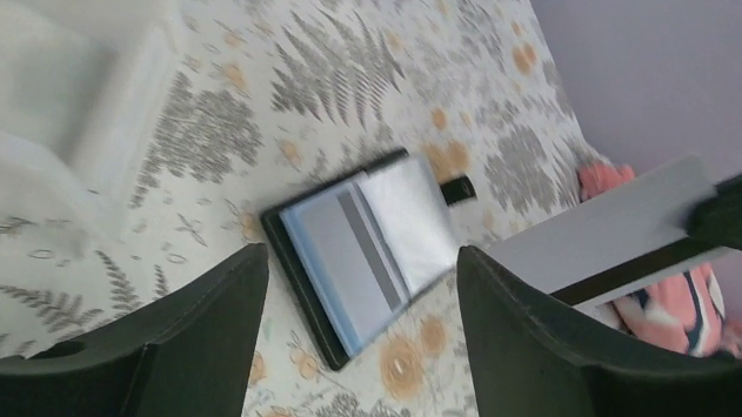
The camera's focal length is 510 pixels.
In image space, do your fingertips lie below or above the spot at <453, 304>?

Above.

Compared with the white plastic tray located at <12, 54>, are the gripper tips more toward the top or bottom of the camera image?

Bottom.

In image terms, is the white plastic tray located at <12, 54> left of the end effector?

Yes.

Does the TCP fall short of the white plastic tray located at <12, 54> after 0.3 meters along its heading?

No.

